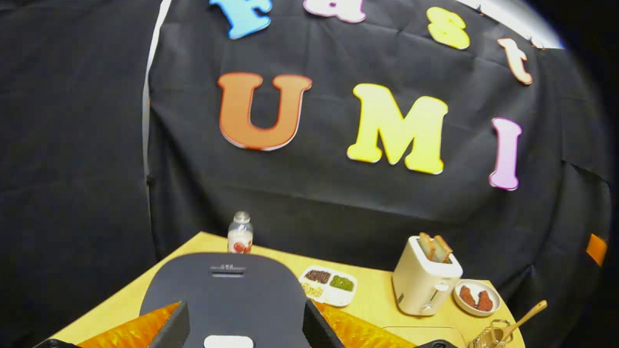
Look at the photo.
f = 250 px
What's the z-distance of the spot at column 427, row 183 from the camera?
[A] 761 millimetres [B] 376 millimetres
[A] 761 millimetres
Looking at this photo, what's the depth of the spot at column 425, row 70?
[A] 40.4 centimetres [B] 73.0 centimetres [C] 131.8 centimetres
[B] 73.0 centimetres
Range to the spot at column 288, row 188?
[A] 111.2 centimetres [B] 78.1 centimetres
[B] 78.1 centimetres
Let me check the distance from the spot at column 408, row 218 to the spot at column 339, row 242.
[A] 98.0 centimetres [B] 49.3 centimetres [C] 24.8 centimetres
[C] 24.8 centimetres
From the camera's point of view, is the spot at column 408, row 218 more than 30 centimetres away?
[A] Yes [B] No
[A] Yes
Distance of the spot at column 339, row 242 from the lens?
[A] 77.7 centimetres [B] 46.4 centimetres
[A] 77.7 centimetres
